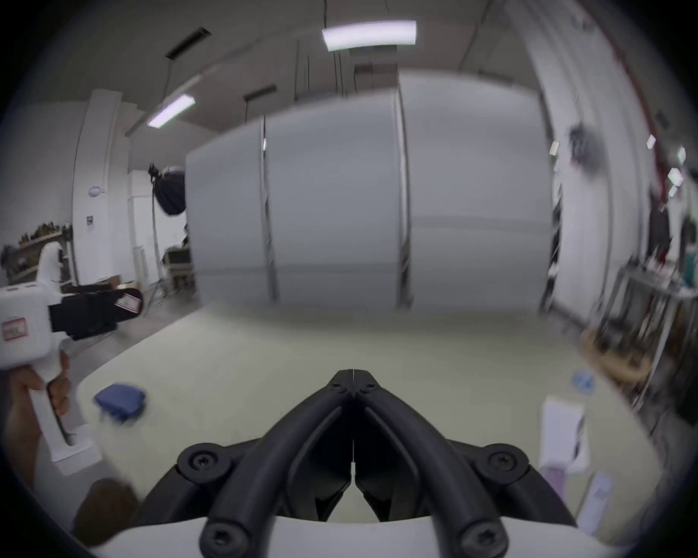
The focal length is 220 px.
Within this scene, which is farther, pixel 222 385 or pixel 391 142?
pixel 391 142

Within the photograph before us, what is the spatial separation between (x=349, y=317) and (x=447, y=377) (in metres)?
0.569

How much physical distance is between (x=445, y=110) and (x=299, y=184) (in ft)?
3.829

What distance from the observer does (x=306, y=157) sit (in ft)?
4.532

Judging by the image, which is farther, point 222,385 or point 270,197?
point 270,197

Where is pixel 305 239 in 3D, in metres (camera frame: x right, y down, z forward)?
(-0.318, -0.291, 1.537)

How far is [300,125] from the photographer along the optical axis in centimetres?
132.0

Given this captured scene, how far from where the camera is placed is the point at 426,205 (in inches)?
51.52

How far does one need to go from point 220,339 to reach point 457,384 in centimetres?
93.2

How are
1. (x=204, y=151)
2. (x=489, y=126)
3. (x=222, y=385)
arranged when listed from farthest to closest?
(x=204, y=151)
(x=489, y=126)
(x=222, y=385)

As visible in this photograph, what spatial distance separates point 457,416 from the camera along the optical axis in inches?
16.71

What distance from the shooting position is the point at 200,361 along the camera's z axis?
660 mm

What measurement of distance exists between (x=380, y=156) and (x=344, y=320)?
1073 mm

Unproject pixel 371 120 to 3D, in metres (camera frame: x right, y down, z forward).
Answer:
(0.149, -1.084, 1.226)

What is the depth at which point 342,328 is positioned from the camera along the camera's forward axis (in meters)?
0.924

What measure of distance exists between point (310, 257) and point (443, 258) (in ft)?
3.066

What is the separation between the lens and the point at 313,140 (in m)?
1.338

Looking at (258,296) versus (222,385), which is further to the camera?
(258,296)

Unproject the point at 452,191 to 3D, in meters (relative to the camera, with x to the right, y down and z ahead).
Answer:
(0.674, -0.579, 1.248)

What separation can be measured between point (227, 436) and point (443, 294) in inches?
57.06

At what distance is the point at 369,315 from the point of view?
1.050m

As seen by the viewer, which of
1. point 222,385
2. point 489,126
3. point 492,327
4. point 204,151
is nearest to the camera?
point 222,385

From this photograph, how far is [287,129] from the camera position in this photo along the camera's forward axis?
1345 mm
